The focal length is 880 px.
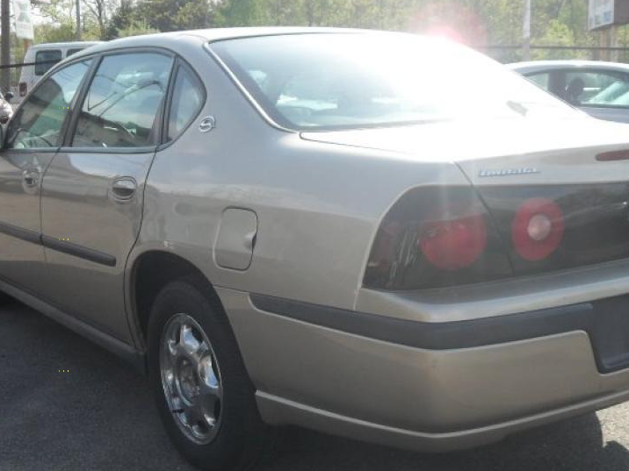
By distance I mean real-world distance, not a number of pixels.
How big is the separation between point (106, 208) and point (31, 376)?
4.22 ft

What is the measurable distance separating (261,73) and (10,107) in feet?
60.5

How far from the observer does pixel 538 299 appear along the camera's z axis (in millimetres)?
2383

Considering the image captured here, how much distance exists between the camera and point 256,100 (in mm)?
3063

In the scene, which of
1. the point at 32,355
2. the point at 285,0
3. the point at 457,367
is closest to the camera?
the point at 457,367

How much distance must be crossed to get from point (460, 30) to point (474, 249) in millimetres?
61670

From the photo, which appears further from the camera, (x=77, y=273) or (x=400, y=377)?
(x=77, y=273)

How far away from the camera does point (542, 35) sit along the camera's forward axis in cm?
6557

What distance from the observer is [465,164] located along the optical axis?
7.86 ft

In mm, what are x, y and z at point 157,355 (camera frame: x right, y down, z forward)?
(-592, 454, 3332)

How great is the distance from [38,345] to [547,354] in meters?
3.30

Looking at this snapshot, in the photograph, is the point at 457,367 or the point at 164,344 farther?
the point at 164,344

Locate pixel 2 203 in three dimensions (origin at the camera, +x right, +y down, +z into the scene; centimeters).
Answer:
(-161, -16, 461)

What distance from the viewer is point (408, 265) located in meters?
2.37

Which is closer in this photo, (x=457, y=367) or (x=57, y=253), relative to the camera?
(x=457, y=367)

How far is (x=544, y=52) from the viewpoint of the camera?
56.0 m

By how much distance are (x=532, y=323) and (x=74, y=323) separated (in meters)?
2.42

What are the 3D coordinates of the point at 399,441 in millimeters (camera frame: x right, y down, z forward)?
(235, 573, 2429)

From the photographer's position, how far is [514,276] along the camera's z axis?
8.01 ft

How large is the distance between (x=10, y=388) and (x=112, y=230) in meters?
1.20

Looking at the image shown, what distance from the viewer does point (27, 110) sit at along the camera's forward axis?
4.65 meters

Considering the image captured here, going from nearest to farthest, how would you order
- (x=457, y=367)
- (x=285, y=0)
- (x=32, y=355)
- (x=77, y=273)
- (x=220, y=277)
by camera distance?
(x=457, y=367)
(x=220, y=277)
(x=77, y=273)
(x=32, y=355)
(x=285, y=0)

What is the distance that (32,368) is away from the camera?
4462mm
